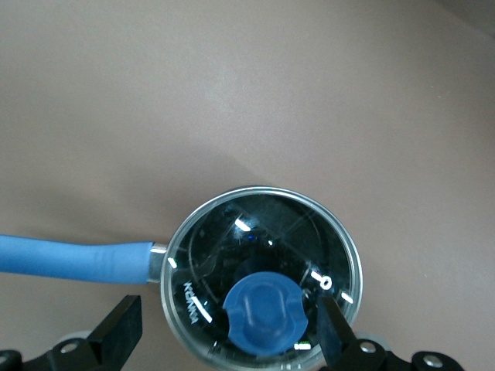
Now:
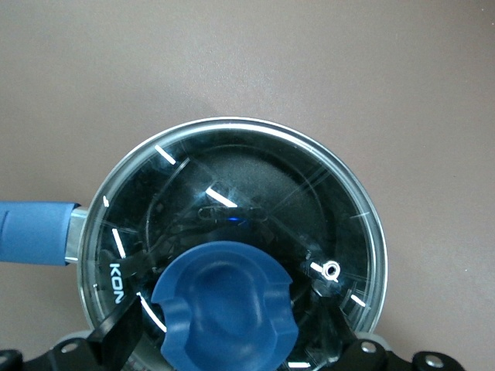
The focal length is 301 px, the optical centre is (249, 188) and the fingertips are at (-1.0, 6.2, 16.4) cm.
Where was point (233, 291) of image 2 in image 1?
[268, 299]
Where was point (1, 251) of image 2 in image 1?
[112, 277]
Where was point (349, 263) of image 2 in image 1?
[338, 273]
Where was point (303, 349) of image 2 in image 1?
[307, 334]
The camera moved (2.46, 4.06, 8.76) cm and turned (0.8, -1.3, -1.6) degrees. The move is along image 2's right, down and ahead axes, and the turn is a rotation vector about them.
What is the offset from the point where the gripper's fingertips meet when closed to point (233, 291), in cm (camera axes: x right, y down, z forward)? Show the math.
Match in image 1: (268, 299)
Lens distortion: small
Corrected for the turn = (268, 299) rotated by (-0.8, 1.3, 1.6) degrees = (272, 305)
Disparity in x = 272 - 233 = 39 px
Pixels from centre = 272 - 249 = 23 px
Depth = (focal length × move right - pixels from centre × move ahead) / disparity = (301 × 2.46 - 23 × 8.76) / 39 = (740.46 - 201.48) / 39 = 538.98 / 39 = 13.8 cm
Right of the camera = (x - centre x) × depth / focal length = (233 - 249) × 13.8 / 301 = -0.7 cm
Down from the camera = (y - centre y) × depth / focal length = (291 - 188) × 13.8 / 301 = 4.7 cm
Offset = (right, down, depth) - fingertips = (-0.7, 4.7, 13.8) - (-1.0, 6.2, 16.4) = (0.3, -1.5, -2.6) cm
Between the fingers? maybe
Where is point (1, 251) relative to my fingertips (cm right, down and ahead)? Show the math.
Match in image 1: (112, 277)
Lens distortion: small
Corrected for the turn = (112, 277) rotated by (-0.8, 1.3, 1.6) degrees = (117, 277)
Disparity in x = 117 - 1 = 116 px
Pixels from centre = 117 - 249 = -132 px
Depth = (focal length × move right - pixels from centre × move ahead) / disparity = (301 × 2.46 - (-132) × 8.76) / 116 = (740.46 - (-1156.32)) / 116 = 1896.78 / 116 = 16.4 cm
Right of the camera ≈ -13.7 cm
Down from the camera ≈ 3.5 cm
Offset = (right, down, depth) - fingertips = (-13.7, 3.5, 16.4) - (-1.0, 6.2, 16.4) = (-12.7, -2.7, 0.0) cm
Between the fingers? no
